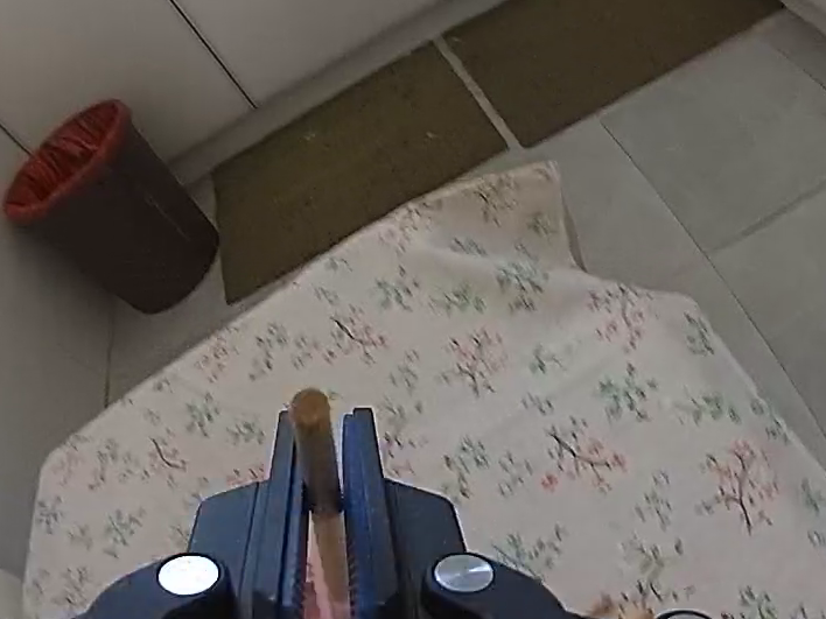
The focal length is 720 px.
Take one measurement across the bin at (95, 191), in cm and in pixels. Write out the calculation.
True span ≈ 21.6 cm
Edge pixels: (78, 267), (159, 158)
Apparent span = √((159 - 78)² + (267 - 158)²) = 136 px
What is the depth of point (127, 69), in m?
1.185
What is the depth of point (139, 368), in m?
1.139
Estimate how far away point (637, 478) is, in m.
0.390
